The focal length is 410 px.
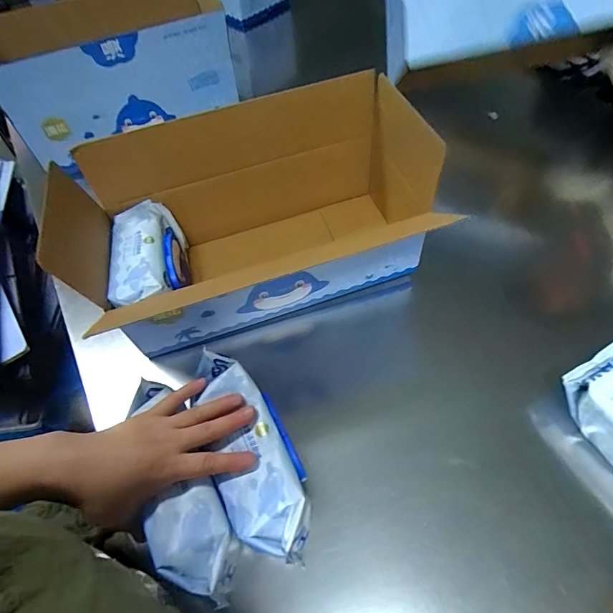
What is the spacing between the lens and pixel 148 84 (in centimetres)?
82.0

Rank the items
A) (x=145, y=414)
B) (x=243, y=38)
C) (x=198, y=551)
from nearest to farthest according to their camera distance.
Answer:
(x=198, y=551), (x=145, y=414), (x=243, y=38)

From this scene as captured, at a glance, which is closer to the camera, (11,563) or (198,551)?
(11,563)

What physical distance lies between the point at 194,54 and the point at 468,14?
49.9 cm

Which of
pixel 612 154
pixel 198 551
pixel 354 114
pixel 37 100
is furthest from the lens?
pixel 612 154

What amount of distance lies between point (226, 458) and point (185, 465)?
36 millimetres

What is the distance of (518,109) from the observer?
922mm

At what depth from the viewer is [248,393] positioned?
415 mm

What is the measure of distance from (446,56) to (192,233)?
525mm

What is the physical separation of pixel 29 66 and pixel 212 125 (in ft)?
1.391

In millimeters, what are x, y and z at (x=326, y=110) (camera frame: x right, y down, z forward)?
(28, -271, 564)

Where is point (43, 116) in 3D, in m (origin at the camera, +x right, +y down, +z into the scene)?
(-0.521, -0.376, 0.808)

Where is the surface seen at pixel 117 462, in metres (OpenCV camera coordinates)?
(-0.160, 0.131, 0.344)

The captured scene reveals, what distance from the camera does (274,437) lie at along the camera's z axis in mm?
387

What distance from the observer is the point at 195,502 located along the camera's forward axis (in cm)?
35.6

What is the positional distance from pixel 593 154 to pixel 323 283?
79.1 centimetres

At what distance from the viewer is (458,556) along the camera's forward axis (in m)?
0.415

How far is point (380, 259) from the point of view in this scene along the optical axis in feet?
1.828

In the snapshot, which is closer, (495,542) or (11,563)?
(11,563)

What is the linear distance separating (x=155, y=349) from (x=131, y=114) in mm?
561

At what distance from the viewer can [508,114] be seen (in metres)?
0.920

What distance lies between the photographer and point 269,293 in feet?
1.766

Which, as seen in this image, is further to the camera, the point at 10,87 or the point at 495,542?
the point at 10,87
